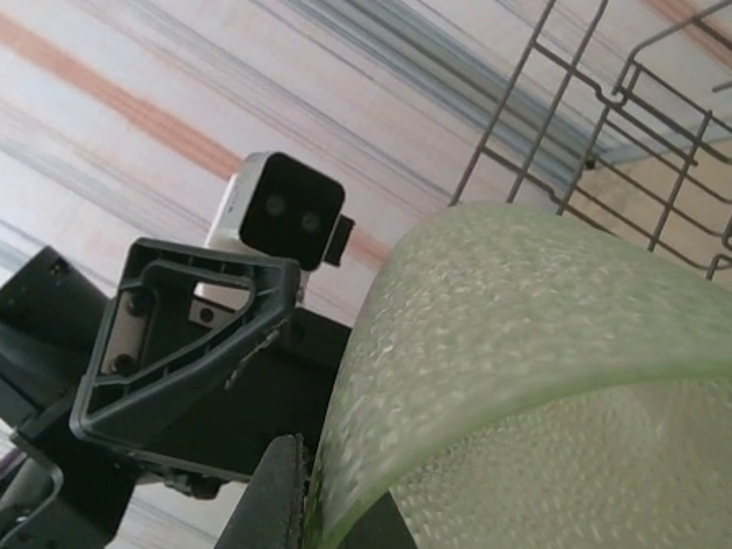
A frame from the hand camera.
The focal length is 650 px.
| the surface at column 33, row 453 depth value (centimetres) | 29 |
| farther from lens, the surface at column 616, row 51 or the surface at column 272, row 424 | surface at column 616, row 51 |
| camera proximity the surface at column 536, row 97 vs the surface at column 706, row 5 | surface at column 706, row 5 |
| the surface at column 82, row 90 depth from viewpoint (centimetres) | 73 |
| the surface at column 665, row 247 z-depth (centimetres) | 62 |
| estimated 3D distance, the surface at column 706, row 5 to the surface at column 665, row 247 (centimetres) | 21 |
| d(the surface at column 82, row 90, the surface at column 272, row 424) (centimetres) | 65 |
